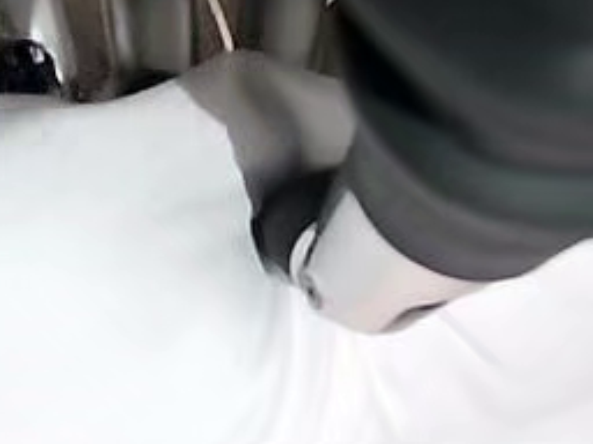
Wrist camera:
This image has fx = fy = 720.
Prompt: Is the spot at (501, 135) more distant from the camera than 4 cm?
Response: Yes.

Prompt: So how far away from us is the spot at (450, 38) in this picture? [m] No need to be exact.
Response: 0.07

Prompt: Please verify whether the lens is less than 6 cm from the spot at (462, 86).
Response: No.

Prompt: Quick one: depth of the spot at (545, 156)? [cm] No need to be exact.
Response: 8

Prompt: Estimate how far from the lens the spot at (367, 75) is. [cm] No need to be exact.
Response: 9

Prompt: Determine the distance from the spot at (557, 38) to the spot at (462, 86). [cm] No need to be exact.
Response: 1

